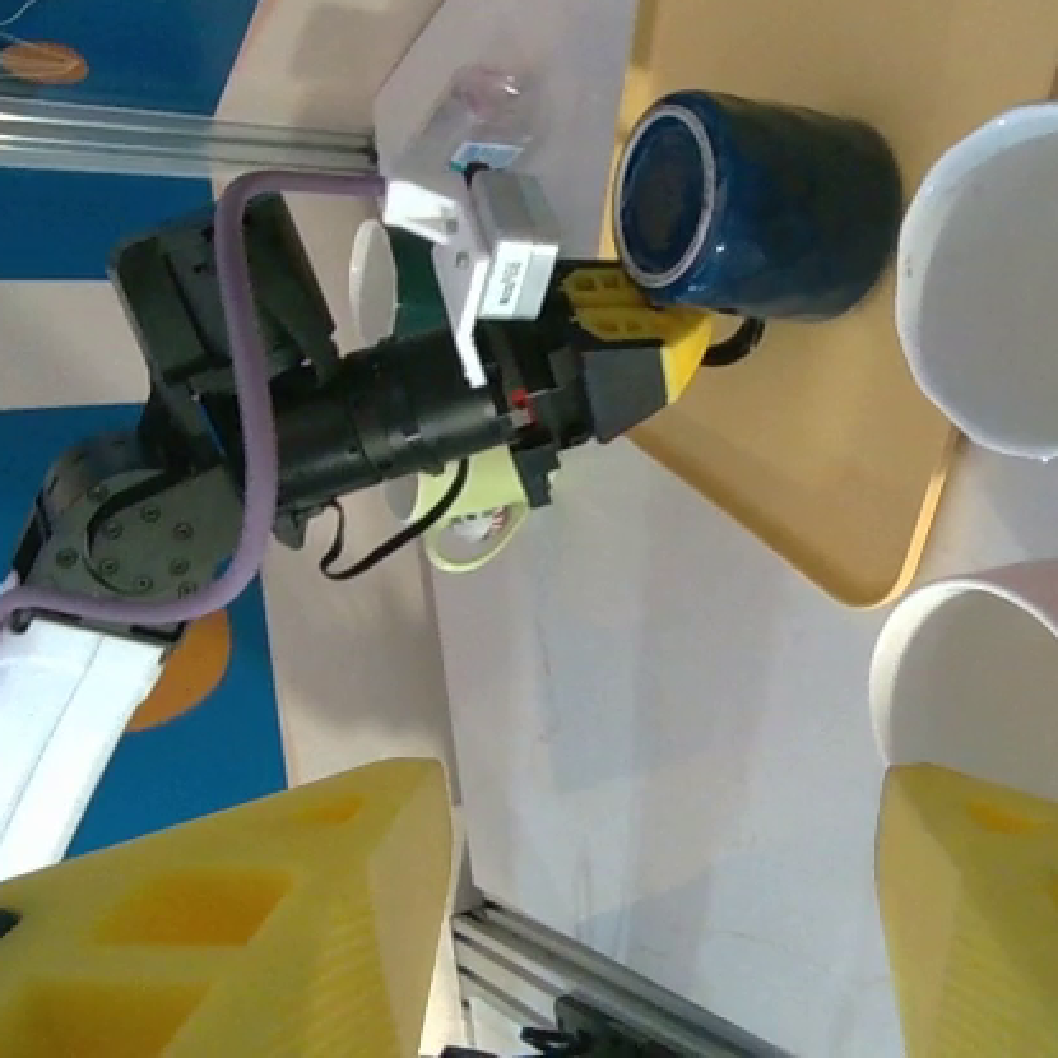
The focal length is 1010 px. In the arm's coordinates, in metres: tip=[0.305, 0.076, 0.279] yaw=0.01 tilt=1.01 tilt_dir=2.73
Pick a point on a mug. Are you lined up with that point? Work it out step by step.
Mug: at (771, 205)
Going straight down, the gripper lands: right of the picture
Offset right in the picture ~ -0.215 m
Offset up in the picture ~ 0.092 m
Picture right, in the arm's axes = (cos(yaw), sin(yaw)) = (cos(0.01), sin(0.01)) = (1.000, 0.010)
Picture up, in the arm's axes = (-sin(yaw), cos(yaw)) = (-0.010, 1.000)
Move = offset right * picture right + offset up * picture up = -0.215 * (1.000, 0.010) + 0.092 * (-0.010, 1.000) = (-0.216, 0.090) m
New position = tip + move = (0.305, 0.076) + (-0.216, 0.090) = (0.089, 0.166) m
Length of the move = sqrt((-0.216)**2 + 0.090**2) = 0.234 m
Lined up (within 0.02 m)? 0.234 >= 0.02, so no
